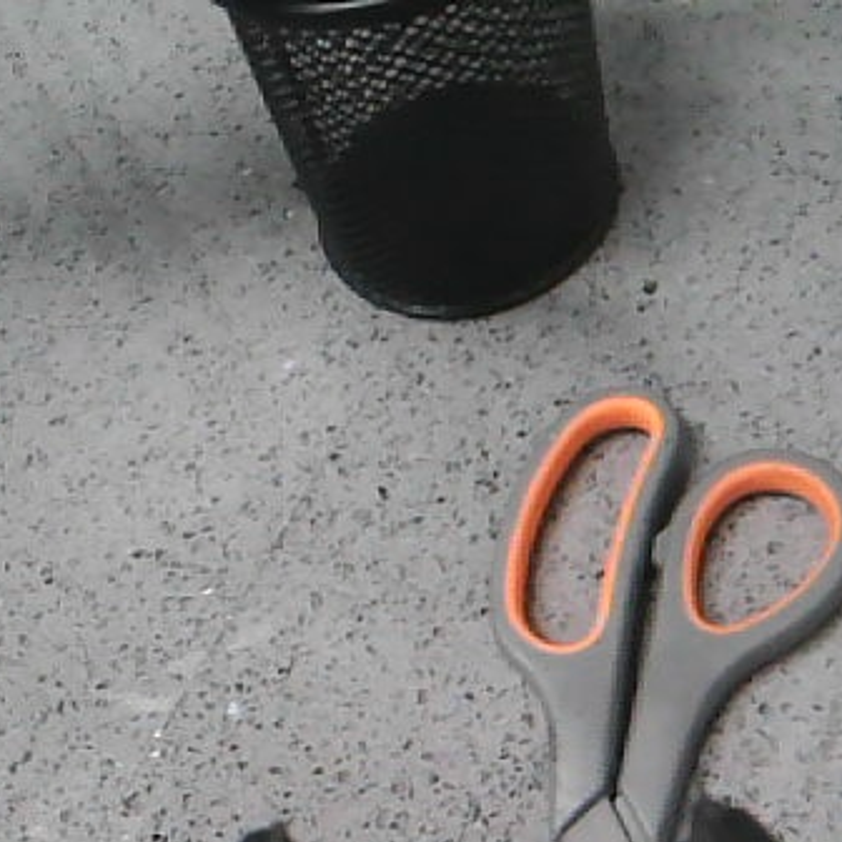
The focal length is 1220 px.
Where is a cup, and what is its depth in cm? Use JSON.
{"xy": [442, 139], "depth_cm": 27.5}
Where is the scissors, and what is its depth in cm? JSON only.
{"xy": [620, 755], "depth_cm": 25.0}
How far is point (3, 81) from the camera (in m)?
0.392
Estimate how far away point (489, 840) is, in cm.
25.4
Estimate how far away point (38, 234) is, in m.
0.358
